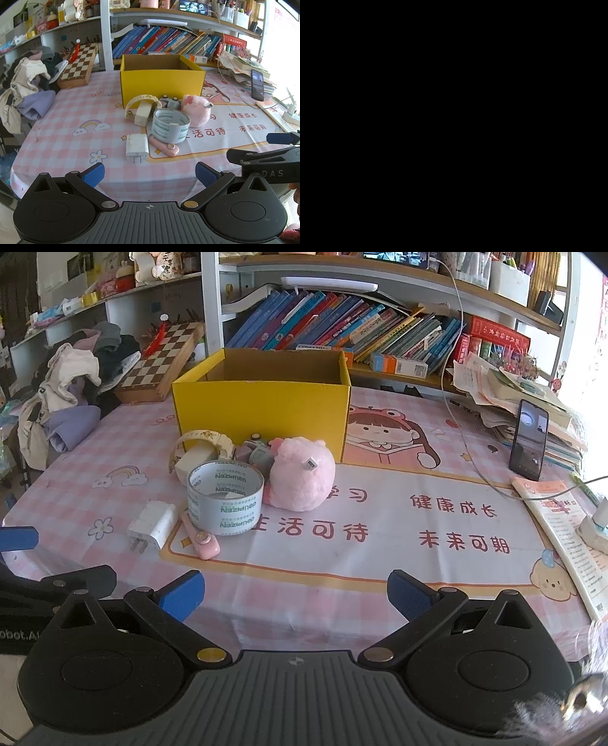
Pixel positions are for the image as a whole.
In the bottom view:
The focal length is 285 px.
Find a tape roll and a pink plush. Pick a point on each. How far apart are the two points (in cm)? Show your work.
Tape roll: at (225, 502), depth ~ 26.1 cm
Pink plush: at (300, 474), depth ~ 28.3 cm
Gap in the image plane ~ 7.6 cm
Depth gap = 28.3 - 26.1 = 2.2 cm
Total distance = sqrt(gap in the image plane**2 + depth gap**2) = sqrt(7.6**2 + 2.2**2) = 7.9 cm
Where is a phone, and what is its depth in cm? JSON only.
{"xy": [528, 440], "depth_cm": 39.5}
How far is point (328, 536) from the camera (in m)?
0.302
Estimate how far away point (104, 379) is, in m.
0.538
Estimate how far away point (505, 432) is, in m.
0.472
